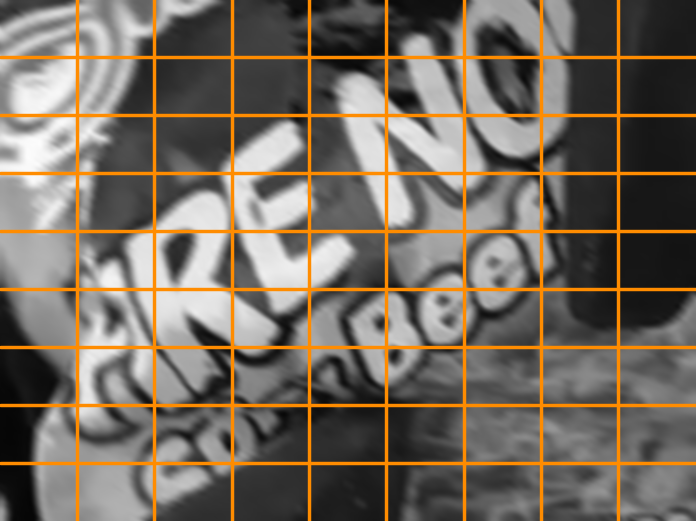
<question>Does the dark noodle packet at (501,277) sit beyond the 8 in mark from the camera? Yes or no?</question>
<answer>No</answer>
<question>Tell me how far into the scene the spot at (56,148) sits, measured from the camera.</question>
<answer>4.5 in</answer>
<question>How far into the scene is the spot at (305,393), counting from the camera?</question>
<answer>4.1 in</answer>
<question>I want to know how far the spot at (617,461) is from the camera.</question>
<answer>4.2 in</answer>
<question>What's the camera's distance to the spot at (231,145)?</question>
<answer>4.2 in</answer>
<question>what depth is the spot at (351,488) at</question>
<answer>3.5 in</answer>
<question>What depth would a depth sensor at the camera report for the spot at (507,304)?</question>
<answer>4.0 in</answer>
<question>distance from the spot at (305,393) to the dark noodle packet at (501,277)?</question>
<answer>0.9 in</answer>
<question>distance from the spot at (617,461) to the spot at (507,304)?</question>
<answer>0.9 in</answer>
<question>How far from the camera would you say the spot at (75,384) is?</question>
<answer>4.3 in</answer>
